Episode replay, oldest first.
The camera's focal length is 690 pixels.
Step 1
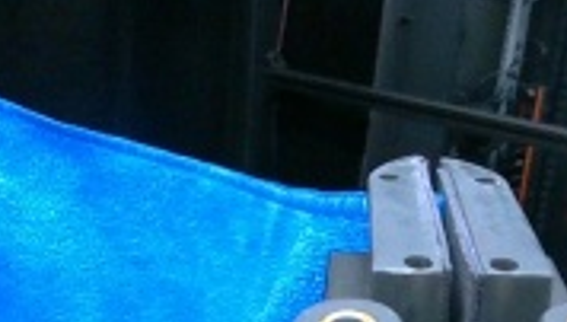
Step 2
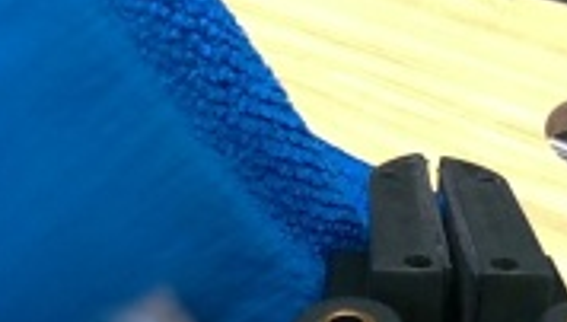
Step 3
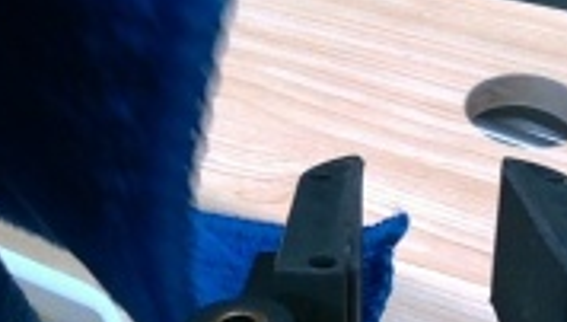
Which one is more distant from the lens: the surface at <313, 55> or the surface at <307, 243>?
surface at <313, 55>
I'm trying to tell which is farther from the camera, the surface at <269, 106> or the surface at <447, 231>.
surface at <269, 106>
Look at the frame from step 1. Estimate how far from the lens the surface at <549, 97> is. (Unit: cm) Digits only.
199
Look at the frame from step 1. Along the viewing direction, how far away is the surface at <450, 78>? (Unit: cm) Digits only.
159
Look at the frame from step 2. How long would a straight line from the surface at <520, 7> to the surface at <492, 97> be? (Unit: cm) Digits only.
7
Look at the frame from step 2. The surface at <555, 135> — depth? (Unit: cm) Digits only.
28
